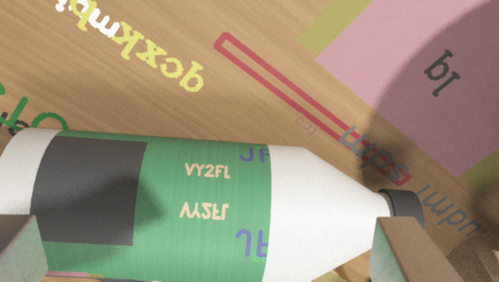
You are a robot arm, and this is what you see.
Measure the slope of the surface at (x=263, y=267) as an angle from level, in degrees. 3
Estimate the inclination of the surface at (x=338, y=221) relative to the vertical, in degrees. 43
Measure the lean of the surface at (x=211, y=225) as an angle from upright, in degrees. 55
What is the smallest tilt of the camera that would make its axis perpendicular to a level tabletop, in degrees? 35
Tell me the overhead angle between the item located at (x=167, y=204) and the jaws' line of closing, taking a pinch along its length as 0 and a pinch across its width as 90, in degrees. 6
